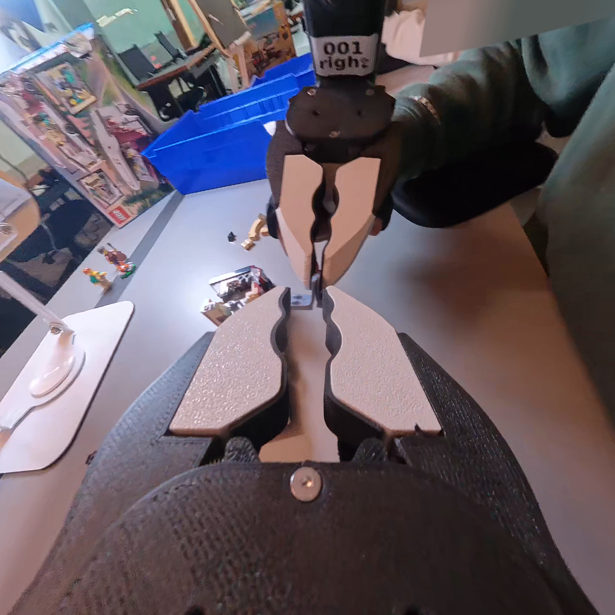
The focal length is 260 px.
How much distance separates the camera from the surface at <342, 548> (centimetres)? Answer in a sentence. The z-distance from the camera to the surface at <342, 548> is 4.2 centimeters.
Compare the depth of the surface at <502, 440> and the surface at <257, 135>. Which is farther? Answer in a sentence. Of the surface at <502, 440> and the surface at <257, 135>, the more distant from the viewpoint is the surface at <257, 135>.
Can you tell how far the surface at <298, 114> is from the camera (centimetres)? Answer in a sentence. The distance between the lens and the surface at <298, 114> is 17.9 centimeters.
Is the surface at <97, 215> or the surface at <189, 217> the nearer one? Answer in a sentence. Of the surface at <97, 215> and the surface at <189, 217>, nearest the camera position is the surface at <189, 217>.
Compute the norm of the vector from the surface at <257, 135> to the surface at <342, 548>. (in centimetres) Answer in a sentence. distance from the surface at <257, 135> to the surface at <342, 548> is roughly 52.4 centimeters
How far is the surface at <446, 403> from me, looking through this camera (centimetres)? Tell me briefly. The surface at <446, 403> sits 7.0 centimeters from the camera.
